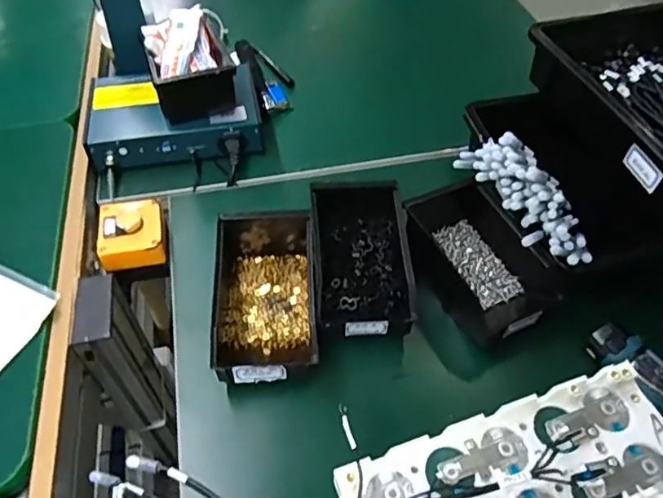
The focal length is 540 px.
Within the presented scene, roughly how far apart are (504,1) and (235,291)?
89.5cm

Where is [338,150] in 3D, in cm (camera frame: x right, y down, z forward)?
(1.8, -27.7, 151.4)

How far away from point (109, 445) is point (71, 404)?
1.158ft

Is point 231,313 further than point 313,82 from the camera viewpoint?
No

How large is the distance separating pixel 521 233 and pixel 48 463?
0.501 meters

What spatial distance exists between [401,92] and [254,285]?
927 millimetres

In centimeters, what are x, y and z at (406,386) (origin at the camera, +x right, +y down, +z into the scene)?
(7.7, 13.9, 56.5)

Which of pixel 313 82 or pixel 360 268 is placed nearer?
pixel 360 268

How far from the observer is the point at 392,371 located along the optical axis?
0.568 metres

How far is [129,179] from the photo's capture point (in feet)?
2.368

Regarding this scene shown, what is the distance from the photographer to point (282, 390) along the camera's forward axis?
0.557 m

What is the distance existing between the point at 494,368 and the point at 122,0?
0.701m

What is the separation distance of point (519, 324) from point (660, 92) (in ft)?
1.265

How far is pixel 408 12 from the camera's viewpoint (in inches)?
49.49

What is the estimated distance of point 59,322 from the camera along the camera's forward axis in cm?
55.6

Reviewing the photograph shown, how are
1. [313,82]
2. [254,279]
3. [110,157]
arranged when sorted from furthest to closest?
[313,82] > [110,157] > [254,279]

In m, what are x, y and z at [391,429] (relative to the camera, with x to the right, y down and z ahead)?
(0.059, 0.178, 0.553)

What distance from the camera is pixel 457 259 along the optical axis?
0.647 metres

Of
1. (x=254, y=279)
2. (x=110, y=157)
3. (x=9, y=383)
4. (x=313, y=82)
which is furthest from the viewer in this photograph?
(x=313, y=82)

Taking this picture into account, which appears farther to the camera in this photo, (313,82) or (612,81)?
(313,82)

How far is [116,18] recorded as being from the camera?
30.47 inches

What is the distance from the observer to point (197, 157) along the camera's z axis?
2.420 ft

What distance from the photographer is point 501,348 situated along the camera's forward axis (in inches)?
22.40
